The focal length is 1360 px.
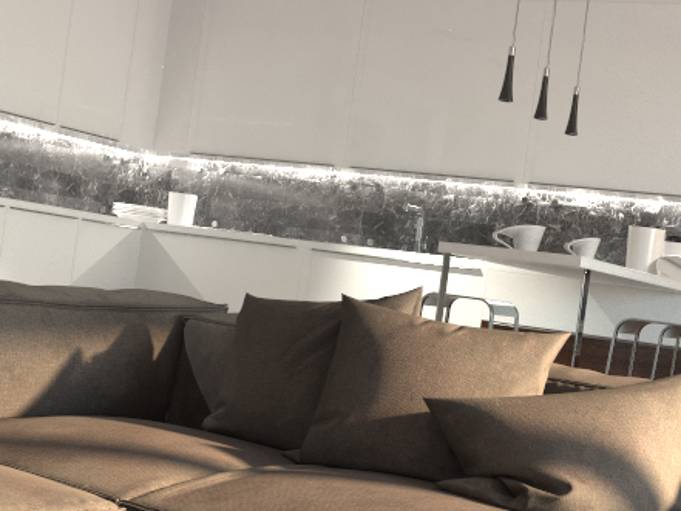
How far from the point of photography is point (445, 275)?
5.46 m

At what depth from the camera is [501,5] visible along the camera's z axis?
7.74 m

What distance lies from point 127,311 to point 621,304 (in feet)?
13.7

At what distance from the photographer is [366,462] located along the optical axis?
256 cm

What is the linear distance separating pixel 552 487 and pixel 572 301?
16.0 ft

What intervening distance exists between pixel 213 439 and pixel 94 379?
45cm

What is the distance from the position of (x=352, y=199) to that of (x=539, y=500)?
6.26 m

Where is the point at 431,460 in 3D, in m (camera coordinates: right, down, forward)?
(0.17, 0.38, 2.52)

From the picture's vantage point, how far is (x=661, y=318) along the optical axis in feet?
22.4

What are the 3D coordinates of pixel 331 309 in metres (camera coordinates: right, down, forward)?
(-0.02, 0.12, 2.93)

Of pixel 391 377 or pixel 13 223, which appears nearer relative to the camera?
pixel 391 377

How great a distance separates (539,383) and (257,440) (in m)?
0.61

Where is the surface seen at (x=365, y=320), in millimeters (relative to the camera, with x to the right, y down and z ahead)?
(51, 133, 2766)

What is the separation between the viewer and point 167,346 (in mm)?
3257

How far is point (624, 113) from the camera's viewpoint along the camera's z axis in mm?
7356

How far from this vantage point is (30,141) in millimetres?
8223

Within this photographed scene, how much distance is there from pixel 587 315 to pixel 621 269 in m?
1.56

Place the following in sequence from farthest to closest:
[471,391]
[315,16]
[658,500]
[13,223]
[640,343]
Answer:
[315,16] → [13,223] → [640,343] → [471,391] → [658,500]

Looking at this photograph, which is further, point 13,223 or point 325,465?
point 13,223

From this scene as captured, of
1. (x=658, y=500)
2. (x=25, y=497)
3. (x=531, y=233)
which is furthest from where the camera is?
(x=531, y=233)

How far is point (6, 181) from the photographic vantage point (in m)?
8.08

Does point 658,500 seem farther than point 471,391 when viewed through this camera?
No

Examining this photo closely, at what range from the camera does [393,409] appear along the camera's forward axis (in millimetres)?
2585
